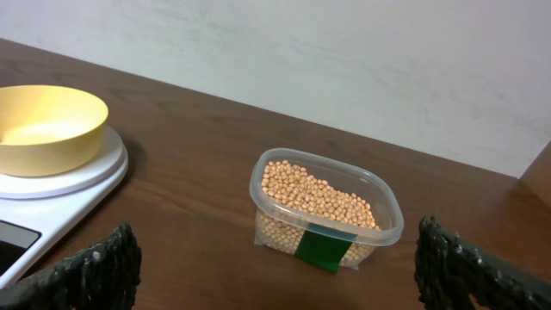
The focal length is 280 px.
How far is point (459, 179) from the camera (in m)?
0.53
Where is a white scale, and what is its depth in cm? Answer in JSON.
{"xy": [46, 202], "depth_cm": 25.8}
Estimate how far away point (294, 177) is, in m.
0.32
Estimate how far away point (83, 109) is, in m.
0.31
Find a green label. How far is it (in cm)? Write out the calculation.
Location: (322, 249)
Endpoints: (303, 235), (343, 254)
Span in the image = sqrt((343 - 303)^2 + (254 - 235)^2) = 44 px
Actual span: about 4.5 cm
Depth = focal length * actual span / span in the image = 280 * 4.5 / 44 = 28.6 cm
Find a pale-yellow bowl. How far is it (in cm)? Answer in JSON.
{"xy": [52, 115], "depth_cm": 30.8}
